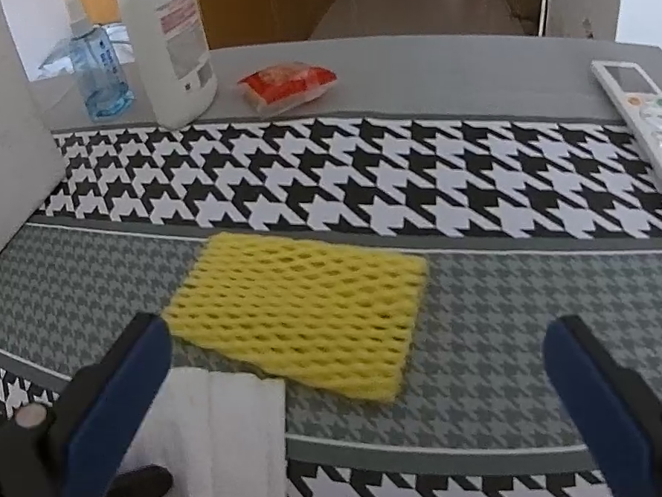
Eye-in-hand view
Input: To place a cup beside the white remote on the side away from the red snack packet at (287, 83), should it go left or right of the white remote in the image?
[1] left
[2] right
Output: 2
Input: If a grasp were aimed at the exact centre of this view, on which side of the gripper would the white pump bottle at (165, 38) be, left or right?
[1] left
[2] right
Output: 1
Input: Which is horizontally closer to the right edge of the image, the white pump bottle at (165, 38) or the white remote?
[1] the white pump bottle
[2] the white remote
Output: 2
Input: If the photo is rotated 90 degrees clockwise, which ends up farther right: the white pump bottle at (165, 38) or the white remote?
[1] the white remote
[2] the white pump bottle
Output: 2
